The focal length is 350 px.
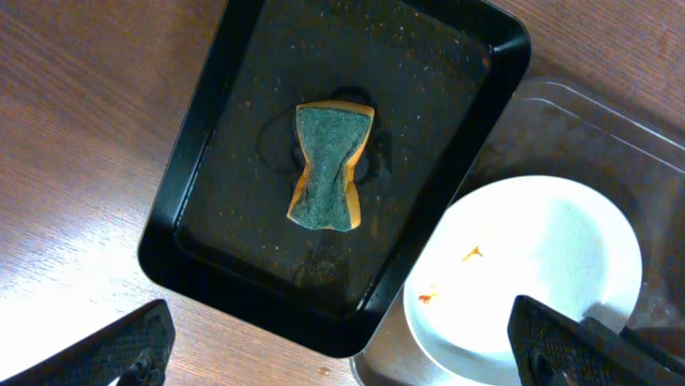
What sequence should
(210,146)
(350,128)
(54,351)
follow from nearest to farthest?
(350,128)
(210,146)
(54,351)

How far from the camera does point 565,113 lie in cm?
26.5

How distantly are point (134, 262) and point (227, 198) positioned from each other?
10.5 centimetres

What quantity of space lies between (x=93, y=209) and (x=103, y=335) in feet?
0.893

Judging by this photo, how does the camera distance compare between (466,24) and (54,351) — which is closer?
(466,24)

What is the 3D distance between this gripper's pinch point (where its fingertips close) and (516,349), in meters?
0.047

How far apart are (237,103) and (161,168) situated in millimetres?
84

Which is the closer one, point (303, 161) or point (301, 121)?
point (301, 121)

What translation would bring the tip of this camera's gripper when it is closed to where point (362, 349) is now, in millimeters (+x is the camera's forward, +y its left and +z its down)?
(178, -15, 88)

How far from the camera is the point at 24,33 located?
26.0 cm

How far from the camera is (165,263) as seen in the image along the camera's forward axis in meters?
0.282

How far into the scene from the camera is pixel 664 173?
0.901 feet

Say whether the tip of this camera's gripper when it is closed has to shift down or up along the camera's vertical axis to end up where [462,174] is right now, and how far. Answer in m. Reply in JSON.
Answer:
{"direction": "up", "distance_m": 0.047}

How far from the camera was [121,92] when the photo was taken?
26.8 cm

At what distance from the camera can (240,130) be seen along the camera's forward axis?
0.892 feet

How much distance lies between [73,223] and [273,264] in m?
0.174

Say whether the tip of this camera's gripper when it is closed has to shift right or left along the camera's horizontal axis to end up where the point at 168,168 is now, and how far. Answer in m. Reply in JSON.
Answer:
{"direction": "left", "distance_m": 0.123}

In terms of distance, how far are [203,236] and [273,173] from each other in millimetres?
82

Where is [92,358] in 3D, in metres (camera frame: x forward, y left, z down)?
(0.066, 0.048, 0.031)

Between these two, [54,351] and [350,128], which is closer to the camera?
[350,128]

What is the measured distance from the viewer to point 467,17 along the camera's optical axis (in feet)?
0.768

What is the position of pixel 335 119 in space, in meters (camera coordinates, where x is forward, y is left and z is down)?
(0.239, 0.006, -0.051)

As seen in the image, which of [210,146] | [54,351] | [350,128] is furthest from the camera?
[54,351]

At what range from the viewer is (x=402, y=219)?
0.942ft

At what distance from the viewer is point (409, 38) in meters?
0.254

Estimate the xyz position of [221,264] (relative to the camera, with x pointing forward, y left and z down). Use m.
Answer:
(0.299, 0.106, 0.061)

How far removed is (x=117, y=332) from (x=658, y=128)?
36.0 centimetres
